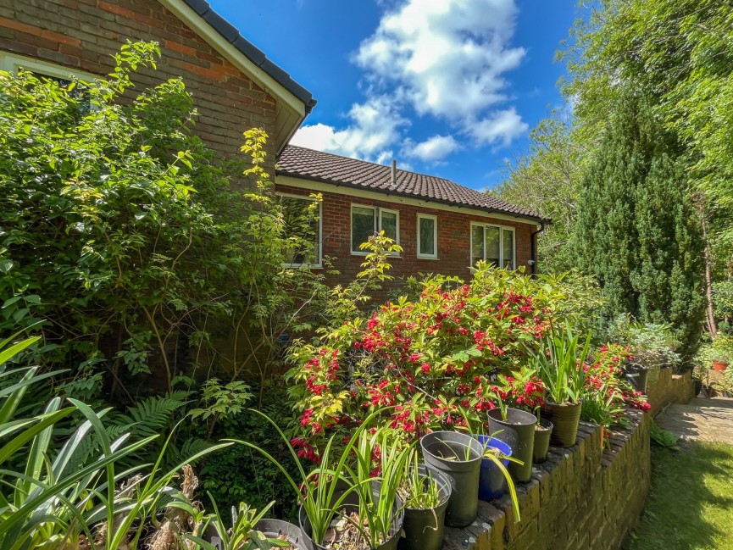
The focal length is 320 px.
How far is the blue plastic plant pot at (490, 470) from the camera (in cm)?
186.2
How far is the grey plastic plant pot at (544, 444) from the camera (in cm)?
226.2
